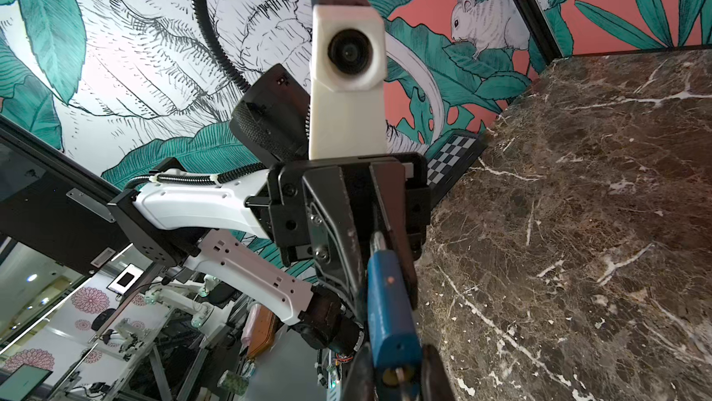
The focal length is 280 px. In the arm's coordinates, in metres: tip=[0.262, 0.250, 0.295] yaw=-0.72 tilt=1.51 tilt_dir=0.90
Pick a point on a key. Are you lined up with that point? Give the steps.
Key: pixel (403, 395)
Where the gripper would land if it went straight down: below the image
Offset right in the image ~ 0.014 m
Offset up in the image ~ -0.019 m (measured in the arm's xy plane; from this camera angle, the point appears above the landing spot)
Image right, in the arm's axes = (cos(yaw), sin(yaw)) = (cos(-0.72), sin(-0.72)) = (0.752, -0.659)
Image up, in the arm's axes = (-sin(yaw), cos(yaw)) = (0.659, 0.752)
Move = offset right * image right + offset up * image up = 0.014 * (0.752, -0.659) + (-0.019) * (0.659, 0.752) = (-0.002, -0.024) m
Goal = tip + move = (0.262, 0.250) + (-0.002, -0.024) = (0.260, 0.226) m
Distance to move = sqrt((-0.002)**2 + (-0.024)**2) = 0.024 m
Lined up (within 0.02 m)? 0.024 >= 0.02, so no
